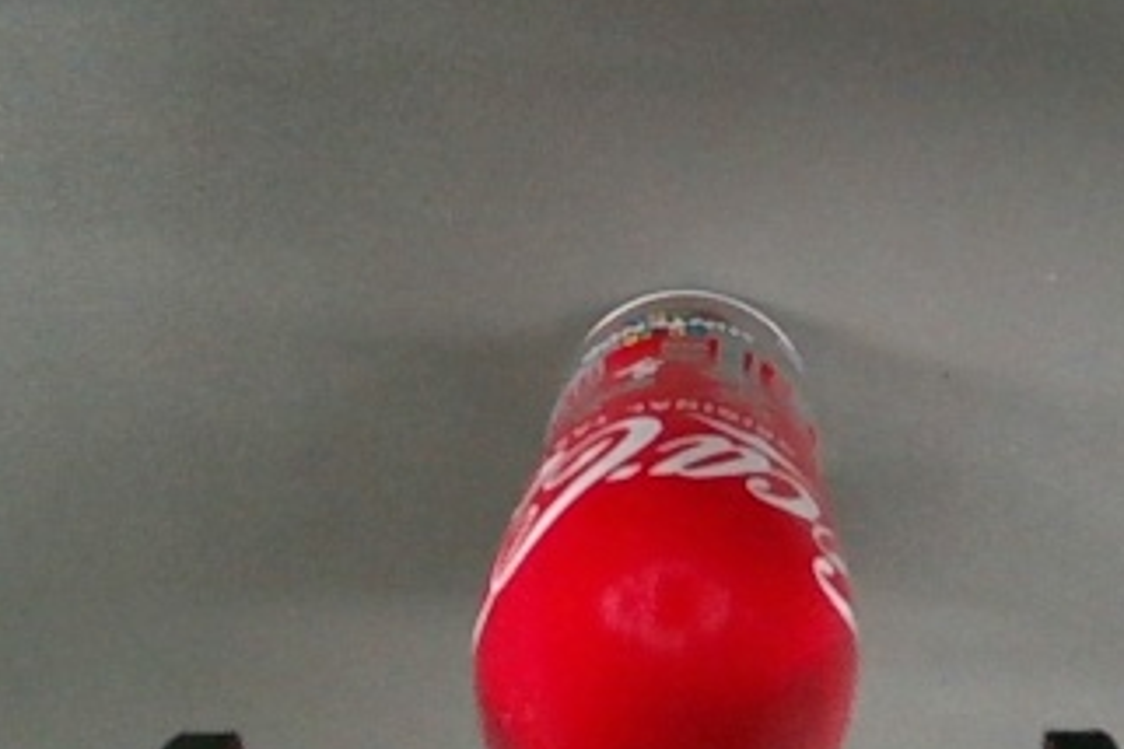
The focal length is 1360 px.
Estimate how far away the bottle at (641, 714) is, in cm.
16.3
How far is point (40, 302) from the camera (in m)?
0.281
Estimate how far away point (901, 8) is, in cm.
26.9
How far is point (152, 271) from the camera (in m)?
0.280
